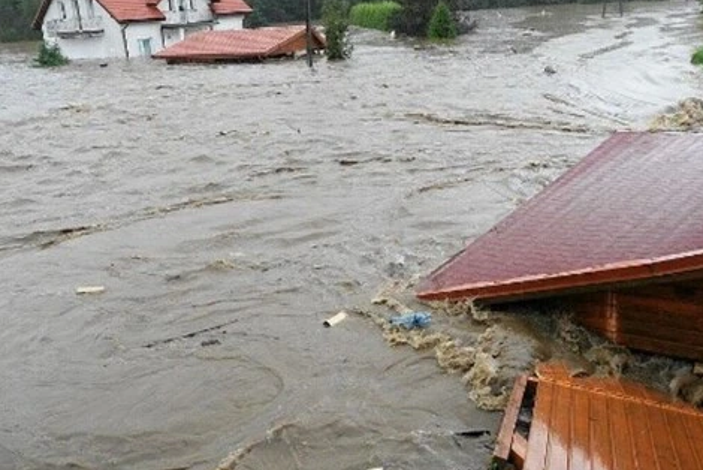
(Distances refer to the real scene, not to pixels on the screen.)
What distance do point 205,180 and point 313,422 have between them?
7.71m

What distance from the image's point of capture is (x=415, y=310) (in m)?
6.90

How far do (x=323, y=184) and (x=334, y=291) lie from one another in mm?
4404

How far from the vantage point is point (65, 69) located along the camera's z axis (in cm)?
3629

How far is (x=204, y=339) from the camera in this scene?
263 inches

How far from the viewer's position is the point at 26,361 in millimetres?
6402

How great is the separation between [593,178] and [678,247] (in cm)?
307

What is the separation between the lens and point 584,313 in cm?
612

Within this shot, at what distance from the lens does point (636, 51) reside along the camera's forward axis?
28700mm

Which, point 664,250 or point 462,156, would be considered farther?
point 462,156

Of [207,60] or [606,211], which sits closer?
[606,211]

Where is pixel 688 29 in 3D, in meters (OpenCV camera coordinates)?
(16.86, -10.27, 37.46)

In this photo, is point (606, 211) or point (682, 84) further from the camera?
point (682, 84)

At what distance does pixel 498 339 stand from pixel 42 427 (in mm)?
3555

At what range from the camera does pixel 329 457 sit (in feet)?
16.1

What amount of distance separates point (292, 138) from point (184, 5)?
34157 millimetres

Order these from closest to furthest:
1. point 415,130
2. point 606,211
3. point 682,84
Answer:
1. point 606,211
2. point 415,130
3. point 682,84

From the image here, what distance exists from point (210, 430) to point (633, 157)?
21.1ft

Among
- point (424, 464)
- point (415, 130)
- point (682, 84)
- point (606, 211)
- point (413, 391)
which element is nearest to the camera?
point (424, 464)

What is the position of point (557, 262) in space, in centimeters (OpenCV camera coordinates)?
(177, 24, 643)

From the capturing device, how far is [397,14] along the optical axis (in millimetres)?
48233

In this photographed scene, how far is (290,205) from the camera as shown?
10.7 m

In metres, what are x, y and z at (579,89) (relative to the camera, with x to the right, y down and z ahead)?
(6.24, -3.99, 20.49)
